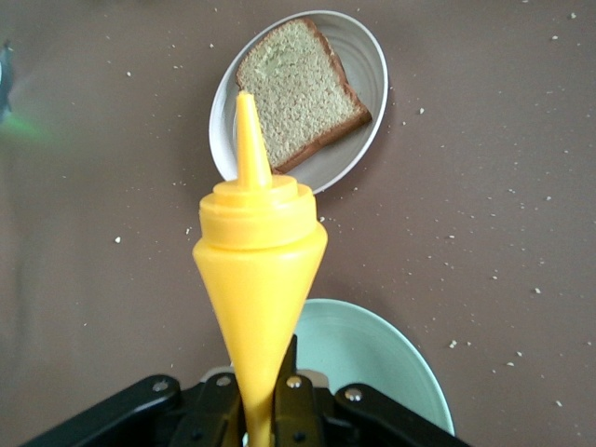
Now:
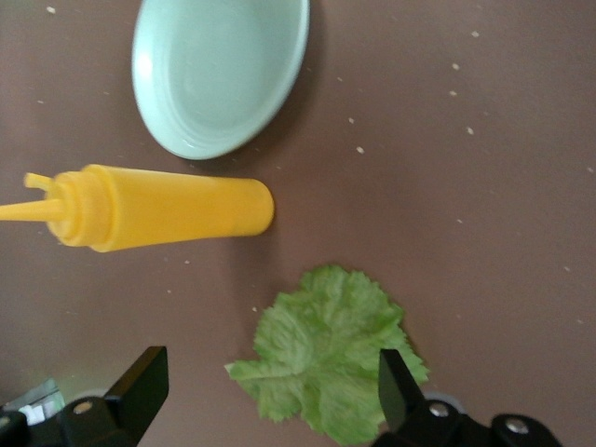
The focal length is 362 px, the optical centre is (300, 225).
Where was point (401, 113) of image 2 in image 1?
out of view
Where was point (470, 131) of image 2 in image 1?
out of view
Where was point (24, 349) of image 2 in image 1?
out of view
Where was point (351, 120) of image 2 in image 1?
out of view
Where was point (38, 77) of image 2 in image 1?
[87, 296]
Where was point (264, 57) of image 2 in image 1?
out of view
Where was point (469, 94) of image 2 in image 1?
out of view
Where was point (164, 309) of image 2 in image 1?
out of view
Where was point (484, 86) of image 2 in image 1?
out of view
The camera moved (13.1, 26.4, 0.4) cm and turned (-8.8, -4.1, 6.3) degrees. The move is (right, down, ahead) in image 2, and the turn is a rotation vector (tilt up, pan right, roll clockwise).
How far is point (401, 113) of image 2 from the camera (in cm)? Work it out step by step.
Match in image 1: out of view, so can't triangulate
Depth by eye ≈ 23.8 cm
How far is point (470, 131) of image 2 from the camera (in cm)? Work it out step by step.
Match in image 1: out of view, so can't triangulate
Depth by eye ≈ 21.6 cm
